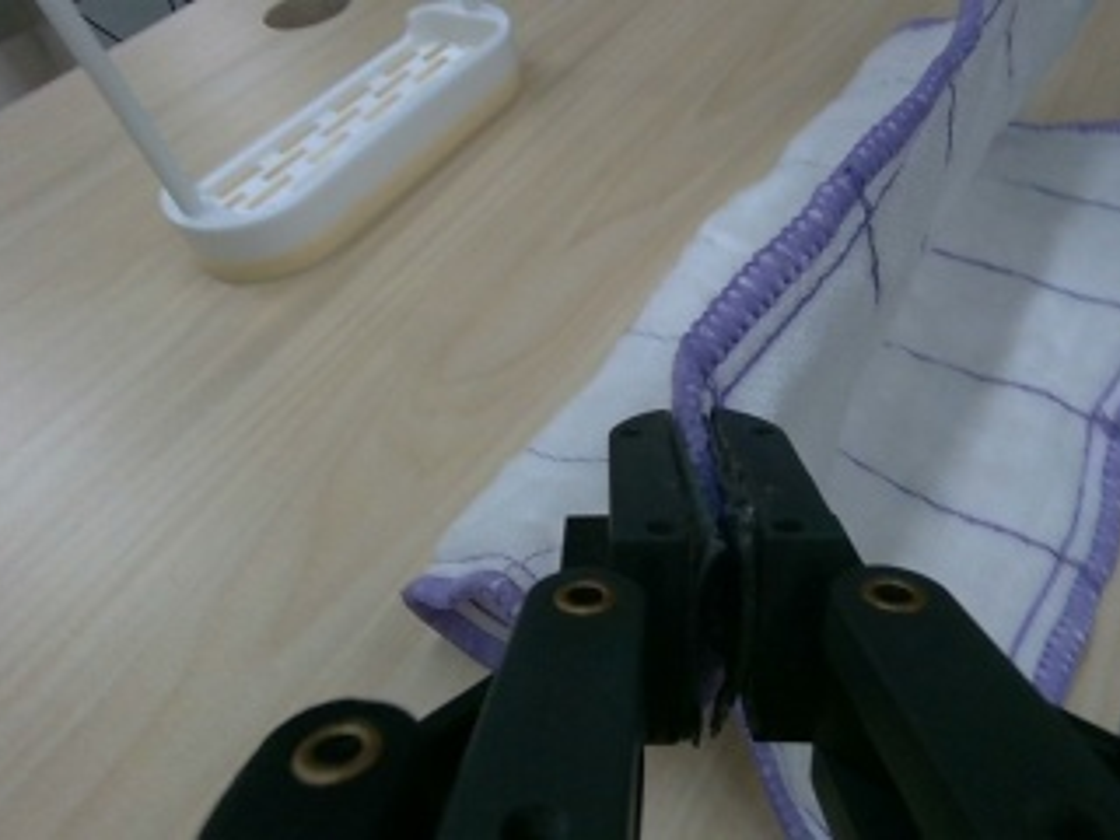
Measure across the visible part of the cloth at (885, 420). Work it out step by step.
Physical size ≈ 14.8 cm
Edge pixels: (685, 253), (1096, 596)
Size in pixels = √((1096 - 685)² + (596 - 253)²) = 535 px
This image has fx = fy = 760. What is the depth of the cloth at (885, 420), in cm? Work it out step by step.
Depth = focal length · physical size / size in pixels = 760 · 14.8 / 535 = 21.0 cm
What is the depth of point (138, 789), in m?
0.16
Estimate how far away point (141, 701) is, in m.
0.18
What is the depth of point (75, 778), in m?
0.17
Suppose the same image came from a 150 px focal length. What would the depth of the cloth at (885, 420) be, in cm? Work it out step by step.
Depth = focal length · physical size / size in pixels = 150 · 14.8 / 535 = 4.1 cm
